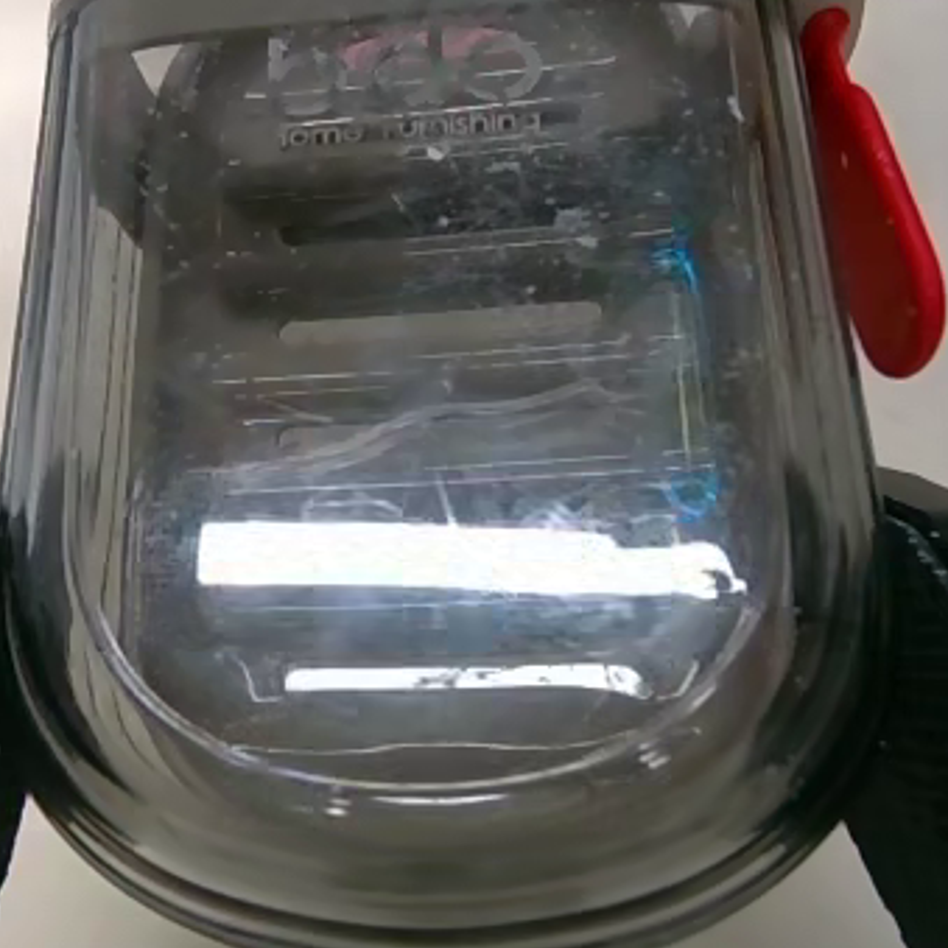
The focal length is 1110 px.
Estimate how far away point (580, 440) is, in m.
0.079
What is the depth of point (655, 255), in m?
0.084
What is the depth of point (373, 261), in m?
0.088
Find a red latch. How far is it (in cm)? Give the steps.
Location: (879, 208)
Edges: (813, 11), (916, 372)
Apparent span = √((916 − 813)² + (372 − 11)²) = 375 px
Physical span ≈ 3.2 cm
Depth = focal length × physical span ÷ apparent span = 1110 × 3.2 ÷ 375 = 9.5 cm
